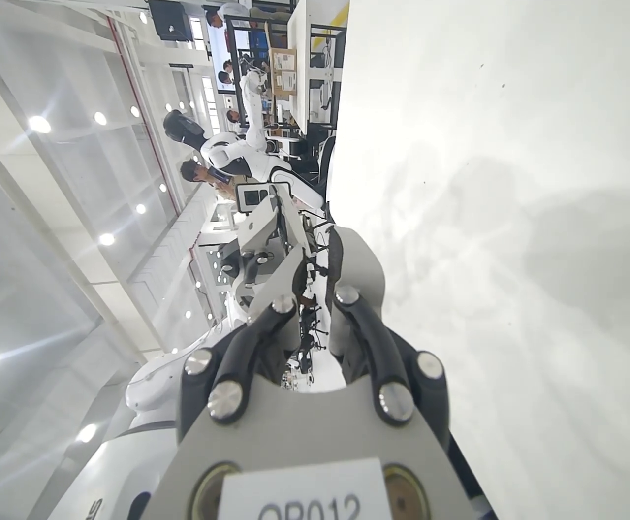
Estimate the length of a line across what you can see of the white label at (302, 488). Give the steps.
True size ~ 3.2 cm
Endpoints: (222, 488), (385, 488)
Size in the image = 385 - 222 = 163 px
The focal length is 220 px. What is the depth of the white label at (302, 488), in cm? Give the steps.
Distance from the camera = focal length * true size / size in the image = 220 * 3.2 / 163 = 4.3 cm
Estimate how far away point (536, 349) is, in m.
0.139
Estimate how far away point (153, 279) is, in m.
4.635
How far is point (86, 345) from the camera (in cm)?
378.9
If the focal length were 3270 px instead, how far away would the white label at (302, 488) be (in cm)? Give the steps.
Distance from the camera = focal length * true size / size in the image = 3270 * 3.2 / 163 = 64.2 cm
